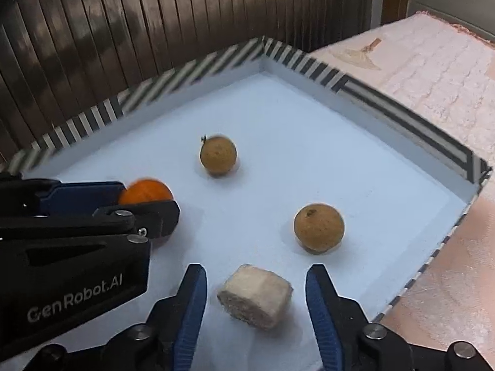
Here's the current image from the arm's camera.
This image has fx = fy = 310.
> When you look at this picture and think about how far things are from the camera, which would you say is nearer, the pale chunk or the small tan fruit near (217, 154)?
the pale chunk
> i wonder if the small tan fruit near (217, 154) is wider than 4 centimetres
no
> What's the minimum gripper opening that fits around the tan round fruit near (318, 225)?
2.4 centimetres
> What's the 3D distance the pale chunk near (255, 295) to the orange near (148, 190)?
8.0 centimetres
